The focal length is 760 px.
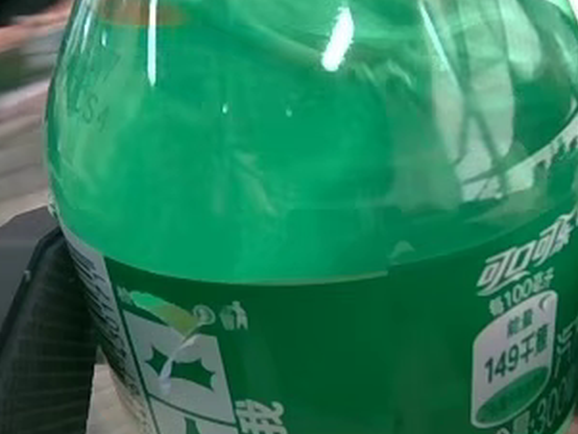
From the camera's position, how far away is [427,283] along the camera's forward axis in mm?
63

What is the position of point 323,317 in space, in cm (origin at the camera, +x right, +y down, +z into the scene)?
(0.3, 0.8, 6.4)

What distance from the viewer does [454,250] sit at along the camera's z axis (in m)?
0.063

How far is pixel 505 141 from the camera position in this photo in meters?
0.064

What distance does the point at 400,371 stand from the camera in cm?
6.7

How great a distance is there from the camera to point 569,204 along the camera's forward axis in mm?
67

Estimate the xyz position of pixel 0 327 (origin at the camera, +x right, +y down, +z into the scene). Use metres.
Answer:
(-0.025, 0.009, 0.064)

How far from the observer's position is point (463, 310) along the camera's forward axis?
0.214 ft

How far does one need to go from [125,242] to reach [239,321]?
0.040 ft

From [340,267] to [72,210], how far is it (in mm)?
27

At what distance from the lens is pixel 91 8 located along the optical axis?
0.074 meters

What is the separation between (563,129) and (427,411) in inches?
1.10

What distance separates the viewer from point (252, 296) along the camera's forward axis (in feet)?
0.208

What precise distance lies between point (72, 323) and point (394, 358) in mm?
33

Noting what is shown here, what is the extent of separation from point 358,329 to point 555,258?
19mm

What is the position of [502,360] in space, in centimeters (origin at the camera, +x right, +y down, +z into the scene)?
(1.9, 1.3, 7.0)

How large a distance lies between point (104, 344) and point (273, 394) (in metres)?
0.020

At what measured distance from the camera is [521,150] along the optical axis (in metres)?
0.064
